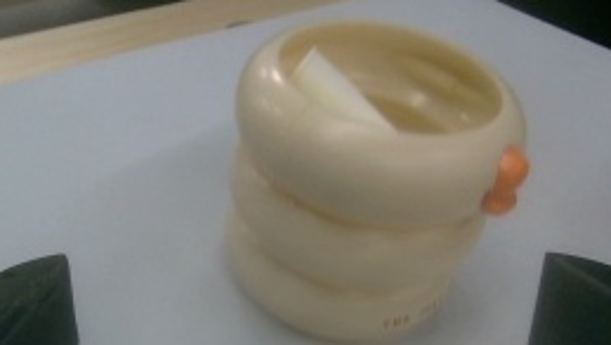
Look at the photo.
1. Estimate the distance from the camera to the cream holder at (364, 194). Reply in plain English.
The cream holder at (364, 194) has a depth from the camera of 15.4 cm.
2. Width of the cream holder at (364, 194) greater than 6 cm? True or false?
True.
